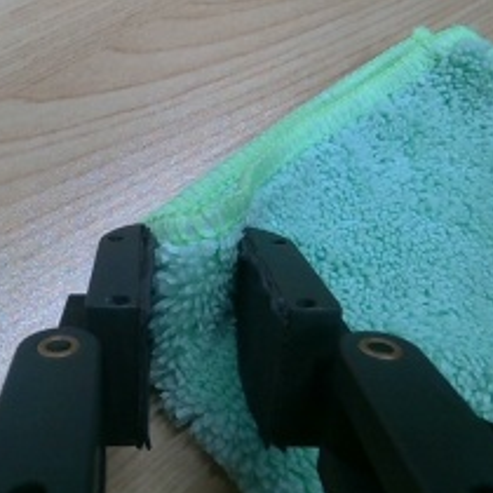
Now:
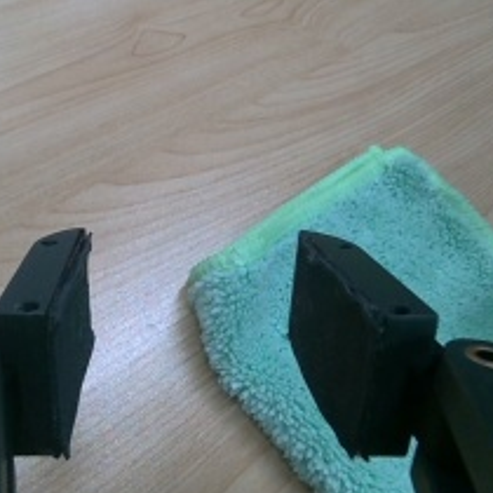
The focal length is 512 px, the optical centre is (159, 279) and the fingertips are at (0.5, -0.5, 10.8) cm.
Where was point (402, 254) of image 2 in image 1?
[453, 194]
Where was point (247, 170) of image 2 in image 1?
[232, 74]
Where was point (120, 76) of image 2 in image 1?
out of view
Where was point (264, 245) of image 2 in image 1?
[247, 193]
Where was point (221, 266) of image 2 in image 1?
[179, 235]
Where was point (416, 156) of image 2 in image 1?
[486, 39]
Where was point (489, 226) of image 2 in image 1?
out of view
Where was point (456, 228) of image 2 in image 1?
out of view
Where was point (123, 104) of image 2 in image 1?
out of view
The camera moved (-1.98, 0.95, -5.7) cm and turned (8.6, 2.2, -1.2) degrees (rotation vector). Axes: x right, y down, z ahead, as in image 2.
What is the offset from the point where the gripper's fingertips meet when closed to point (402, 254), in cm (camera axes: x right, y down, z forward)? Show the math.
Match in image 1: (453, 194)
Lens distortion: small
Corrected for the turn = (453, 194) rotated by (-8.6, -2.2, 1.2) degrees = (425, 278)
Disparity in y = 278 − 254 = 24 px
Pixels from centre = 278 − 279 = -1 px
Depth = (focal length × move down − pixels from centre × move ahead) ÷ disparity = (512 × 0.95 − (-1) × (-5.7)) ÷ 24 = (486.4 − 5.7) ÷ 24 = 480.7 ÷ 24 = 20.0 cm
Right of the camera = (x − centre x) × depth ÷ focal length = (402 − 159) × 20.0 ÷ 512 = 9.5 cm
Down from the camera = (y − centre y) × depth ÷ focal length = (254 − 279) × 20.0 ÷ 512 = -1.0 cm
From the fingertips = (right, down, depth) − fingertips = (9.5, -1.0, 20.0) − (0.5, -0.5, 10.8) = (9.0, -0.5, 9.2) cm
Would closing now pinch that exact spot? no
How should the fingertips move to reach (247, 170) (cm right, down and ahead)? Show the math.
Match in image 1: (232, 74)
Lens distortion: small
Corrected for the turn = (232, 74) rotated by (-8.6, -2.2, 1.2) degrees = (212, 161)
Disparity in x = 212 − 247 = -35 px
Pixels from centre = 212 − 159 = 53 px
Depth = (focal length × move right − pixels from centre × move ahead) ÷ disparity = (512 × (-1.98) − 53 × (-5.7)) ÷ (-35) = (-1013.76 − (-302.1)) ÷ (-35) = -711.66 ÷ (-35) = 20.3 cm
Right of the camera = (x − centre x) × depth ÷ focal length = (247 − 159) × 20.3 ÷ 512 = 3.5 cm
Down from the camera = (y − centre y) × depth ÷ focal length = (170 − 279) × 20.3 ÷ 512 = -4.3 cm
From the fingertips = (right, down, depth) − fingertips = (3.5, -4.3, 20.3) − (0.5, -0.5, 10.8) = (3.0, -3.8, 9.5) cm
Would closing now pinch that exact spot? no
